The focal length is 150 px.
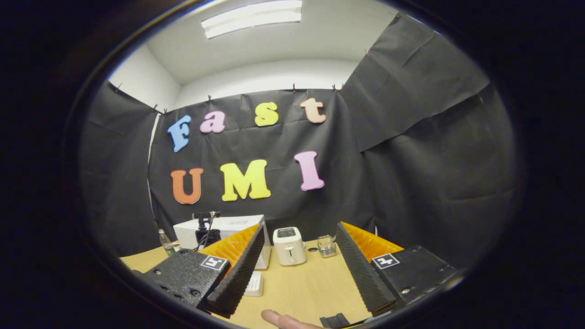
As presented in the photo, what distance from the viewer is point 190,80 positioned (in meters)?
1.381

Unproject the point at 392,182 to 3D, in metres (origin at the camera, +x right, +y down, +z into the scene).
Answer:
(0.595, 0.098, 0.740)

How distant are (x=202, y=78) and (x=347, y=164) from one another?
6.979ft

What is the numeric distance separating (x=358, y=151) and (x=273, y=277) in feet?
3.466

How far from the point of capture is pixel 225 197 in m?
0.955

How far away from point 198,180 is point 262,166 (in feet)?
1.728

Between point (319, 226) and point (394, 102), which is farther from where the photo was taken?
point (319, 226)

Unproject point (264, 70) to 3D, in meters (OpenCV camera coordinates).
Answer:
(-0.355, -1.354, 1.391)

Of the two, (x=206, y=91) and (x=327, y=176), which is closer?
(x=327, y=176)

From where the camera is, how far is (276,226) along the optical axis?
3.043ft

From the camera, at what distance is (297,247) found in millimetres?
541

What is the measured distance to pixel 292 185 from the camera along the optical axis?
39.52 inches

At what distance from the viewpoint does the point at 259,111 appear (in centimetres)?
114.8

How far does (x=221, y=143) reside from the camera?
105.2cm

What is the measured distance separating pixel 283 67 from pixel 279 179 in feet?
5.143

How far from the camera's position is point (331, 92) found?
1207 mm

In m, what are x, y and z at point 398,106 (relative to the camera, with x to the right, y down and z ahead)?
(0.584, -0.386, 0.592)

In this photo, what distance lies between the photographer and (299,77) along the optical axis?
1.337m

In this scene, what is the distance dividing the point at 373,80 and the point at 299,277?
131.8cm

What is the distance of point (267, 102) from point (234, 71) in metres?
0.916

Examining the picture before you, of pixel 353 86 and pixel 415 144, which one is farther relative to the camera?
pixel 353 86

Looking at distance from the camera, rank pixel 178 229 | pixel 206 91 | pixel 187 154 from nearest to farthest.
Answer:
pixel 178 229, pixel 187 154, pixel 206 91

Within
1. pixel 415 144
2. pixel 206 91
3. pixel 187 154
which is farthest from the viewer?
pixel 206 91
